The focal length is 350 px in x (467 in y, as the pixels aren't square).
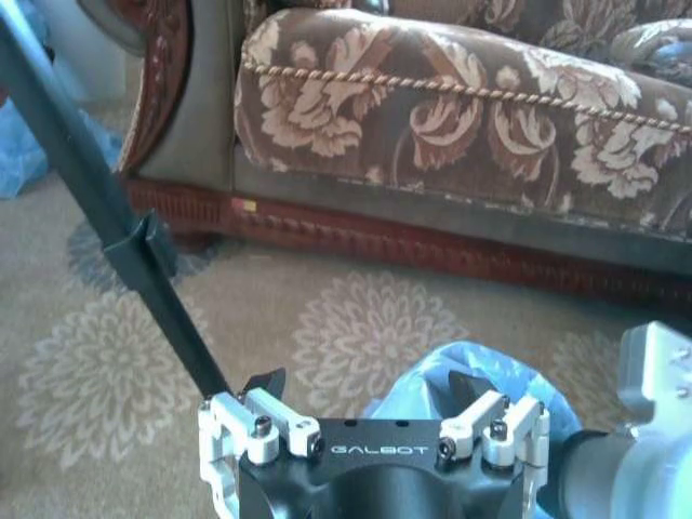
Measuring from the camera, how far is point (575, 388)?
2.731 ft

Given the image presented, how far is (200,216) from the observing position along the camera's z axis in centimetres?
83.2

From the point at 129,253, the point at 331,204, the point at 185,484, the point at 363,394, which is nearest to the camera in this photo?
the point at 129,253

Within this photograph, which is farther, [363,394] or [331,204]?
[331,204]

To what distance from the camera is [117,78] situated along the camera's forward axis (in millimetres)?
1313

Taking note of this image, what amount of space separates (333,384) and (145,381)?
0.366m

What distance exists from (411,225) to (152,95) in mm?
596

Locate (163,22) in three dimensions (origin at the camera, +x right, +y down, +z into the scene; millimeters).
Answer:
(-345, -333, 642)

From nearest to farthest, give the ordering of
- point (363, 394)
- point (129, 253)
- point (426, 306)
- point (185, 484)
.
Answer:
point (129, 253)
point (185, 484)
point (363, 394)
point (426, 306)

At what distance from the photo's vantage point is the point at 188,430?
2.061 feet

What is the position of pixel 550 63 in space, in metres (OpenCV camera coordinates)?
(0.398, -0.299, 0.697)

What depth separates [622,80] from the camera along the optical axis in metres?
0.708

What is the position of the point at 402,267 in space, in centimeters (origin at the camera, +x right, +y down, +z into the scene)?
(14.8, 0.9, 101.5)

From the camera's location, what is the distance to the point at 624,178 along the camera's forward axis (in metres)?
0.705

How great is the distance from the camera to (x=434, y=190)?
715 mm

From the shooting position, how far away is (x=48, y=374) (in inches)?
25.56

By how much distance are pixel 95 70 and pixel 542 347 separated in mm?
1627

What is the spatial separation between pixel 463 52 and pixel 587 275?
57.4cm

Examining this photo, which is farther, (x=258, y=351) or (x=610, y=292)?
(x=610, y=292)

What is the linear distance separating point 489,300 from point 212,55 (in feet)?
2.699

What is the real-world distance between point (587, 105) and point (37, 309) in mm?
1155

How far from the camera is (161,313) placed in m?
0.265
